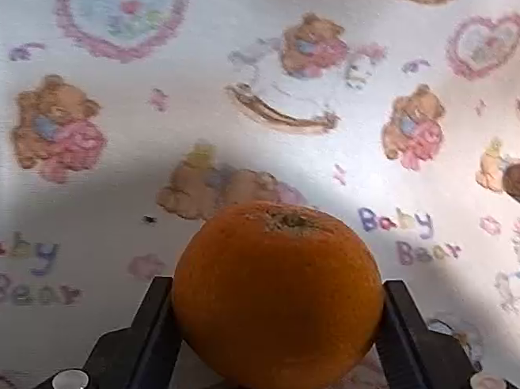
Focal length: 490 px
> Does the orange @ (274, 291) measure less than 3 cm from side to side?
No.
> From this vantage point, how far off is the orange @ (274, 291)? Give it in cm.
9.3
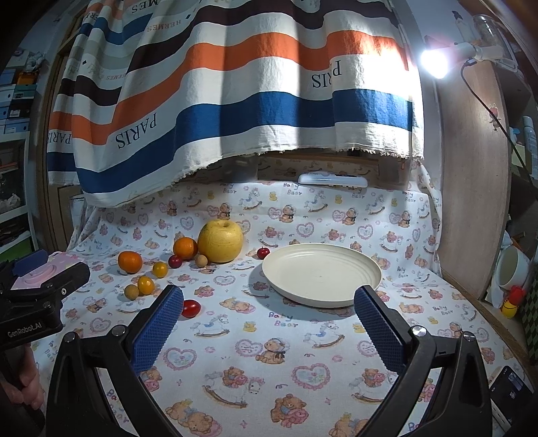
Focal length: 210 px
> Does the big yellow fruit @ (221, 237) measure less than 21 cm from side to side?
Yes.
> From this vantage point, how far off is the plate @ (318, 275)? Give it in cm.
33.0
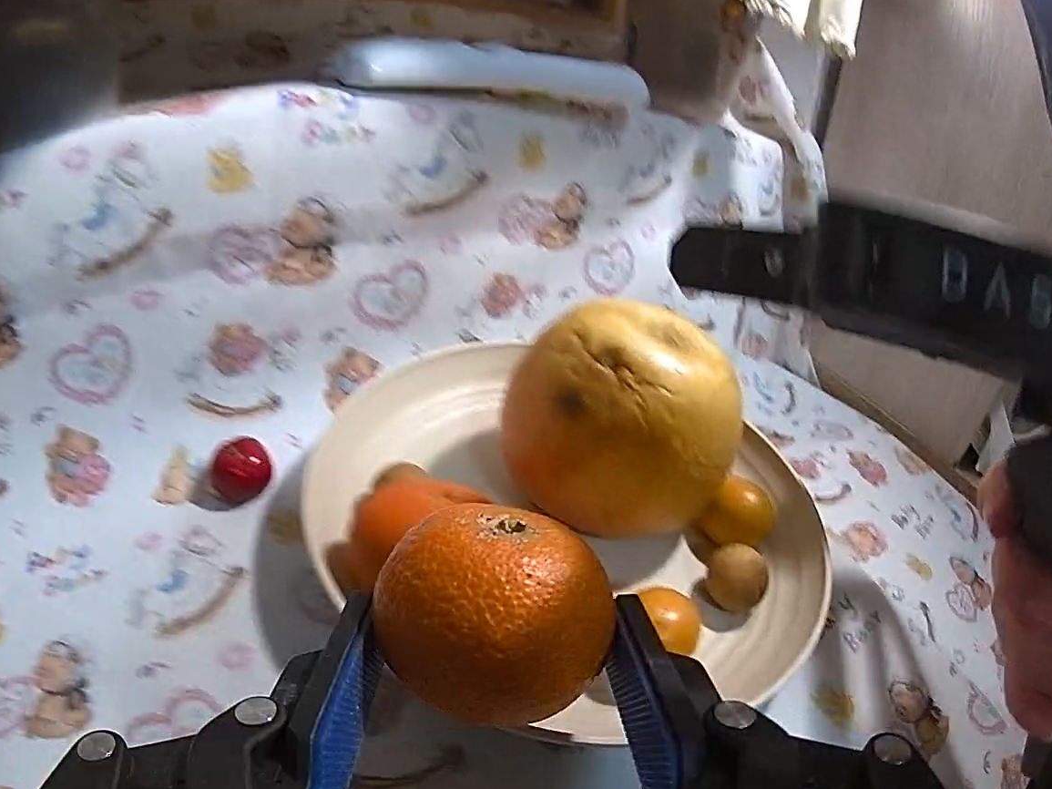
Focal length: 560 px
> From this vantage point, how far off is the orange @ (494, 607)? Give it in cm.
9.3
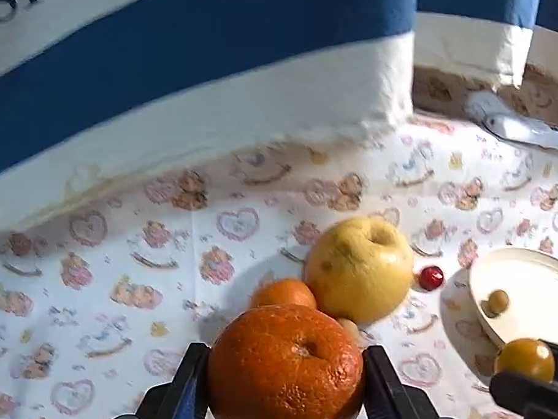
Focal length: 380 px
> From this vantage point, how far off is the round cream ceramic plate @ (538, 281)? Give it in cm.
35.1
